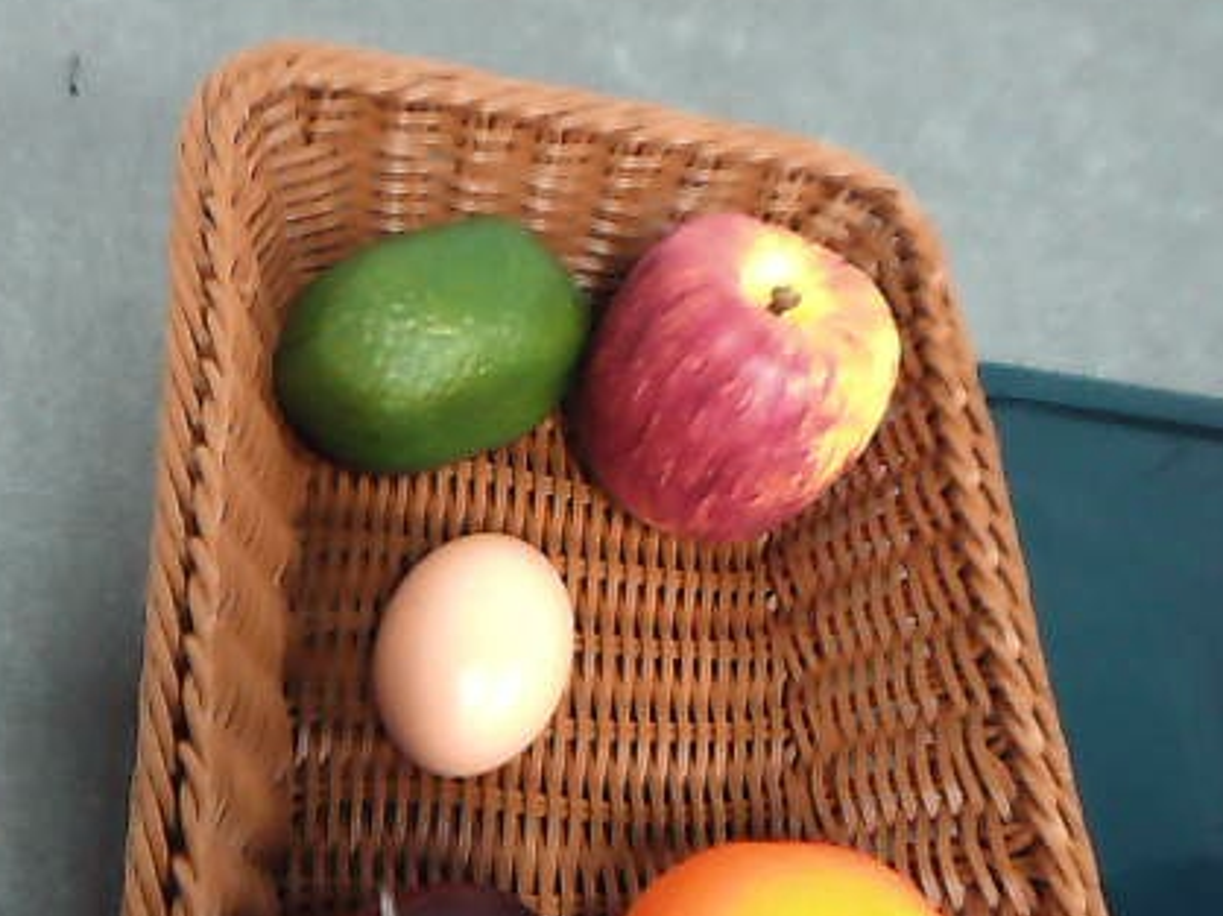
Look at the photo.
Answer true or false: the egg @ (475, 642) is to the right of the apple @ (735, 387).
Answer: false
If the hand sits mid-frame, which side of it, left or right, has more room to spare because of the brown woven wicker basket @ (832, 680)?
Answer: left
Want the brown woven wicker basket @ (832, 680) farther from the image centre? Push it from which side, right or left?
Answer: left
From the camera's view, which of the two is not the leftmost: the egg @ (475, 642) or the apple?
Answer: the apple
